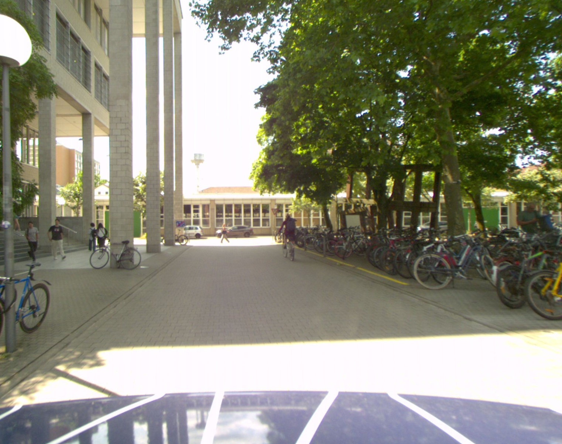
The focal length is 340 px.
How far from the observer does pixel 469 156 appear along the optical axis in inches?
744

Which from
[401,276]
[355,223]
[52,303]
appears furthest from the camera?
[355,223]

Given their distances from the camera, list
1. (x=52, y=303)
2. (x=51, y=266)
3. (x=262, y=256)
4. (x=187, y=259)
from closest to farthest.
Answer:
(x=52, y=303) → (x=51, y=266) → (x=187, y=259) → (x=262, y=256)

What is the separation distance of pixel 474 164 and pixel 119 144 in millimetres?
15492

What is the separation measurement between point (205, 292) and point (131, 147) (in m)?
6.30

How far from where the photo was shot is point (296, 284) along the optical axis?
9.16 meters

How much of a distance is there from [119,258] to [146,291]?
10.7ft

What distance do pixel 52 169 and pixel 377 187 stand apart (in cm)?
1522

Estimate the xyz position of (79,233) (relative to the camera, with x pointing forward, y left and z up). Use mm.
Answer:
(20081, 13323, -758)

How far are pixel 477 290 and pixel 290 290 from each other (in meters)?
4.00

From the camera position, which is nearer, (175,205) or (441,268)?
(441,268)

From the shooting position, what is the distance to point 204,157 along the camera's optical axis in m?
70.2

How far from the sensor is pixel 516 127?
16.2 meters

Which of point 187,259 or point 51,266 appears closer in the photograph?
point 51,266

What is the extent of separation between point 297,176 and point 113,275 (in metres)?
8.61

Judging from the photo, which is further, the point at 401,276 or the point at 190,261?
the point at 190,261

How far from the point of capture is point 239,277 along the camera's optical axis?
33.2 ft

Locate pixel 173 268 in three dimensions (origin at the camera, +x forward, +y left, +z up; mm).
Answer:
(11770, 3980, -1700)

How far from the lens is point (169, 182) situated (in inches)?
834

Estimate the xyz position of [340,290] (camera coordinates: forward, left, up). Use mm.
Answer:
(8259, -1296, -1616)

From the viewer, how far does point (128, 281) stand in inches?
349

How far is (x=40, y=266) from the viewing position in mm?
11848

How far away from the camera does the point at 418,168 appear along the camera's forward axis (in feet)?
61.2
